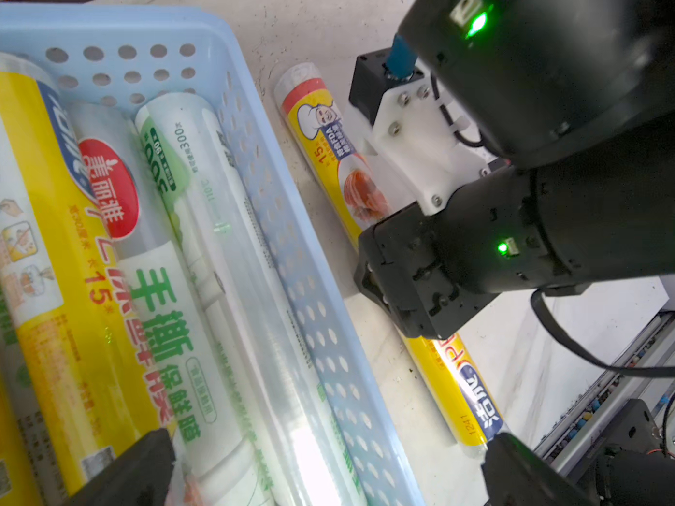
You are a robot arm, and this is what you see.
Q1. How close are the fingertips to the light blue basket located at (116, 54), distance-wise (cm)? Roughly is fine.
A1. 20 centimeters

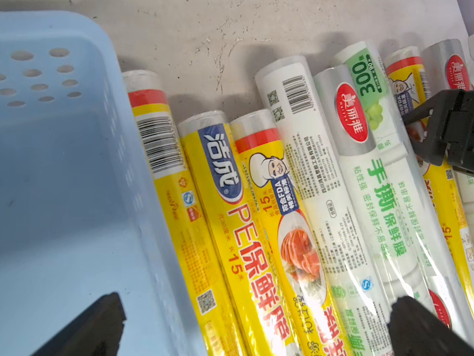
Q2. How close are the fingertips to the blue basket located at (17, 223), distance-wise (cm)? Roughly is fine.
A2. 17 centimeters

